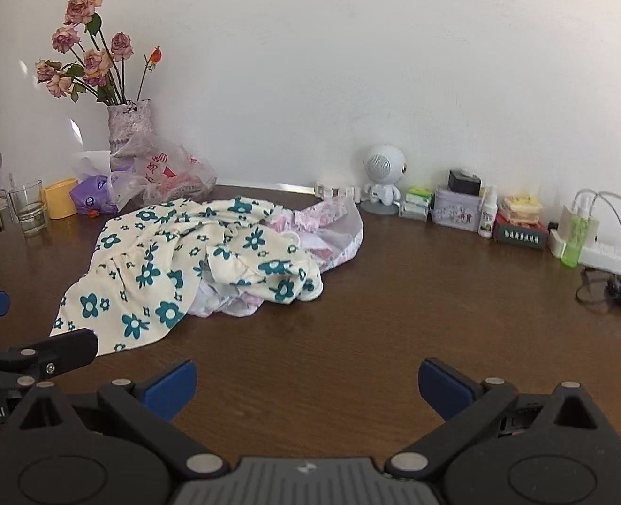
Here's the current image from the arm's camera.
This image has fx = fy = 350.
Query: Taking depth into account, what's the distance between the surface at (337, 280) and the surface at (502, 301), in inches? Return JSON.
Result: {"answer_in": 8.5}
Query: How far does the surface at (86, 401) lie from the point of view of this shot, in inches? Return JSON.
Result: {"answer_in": 2.9}
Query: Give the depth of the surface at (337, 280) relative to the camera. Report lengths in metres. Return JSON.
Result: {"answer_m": 0.438}
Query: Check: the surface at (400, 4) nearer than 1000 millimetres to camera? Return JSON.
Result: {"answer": true}
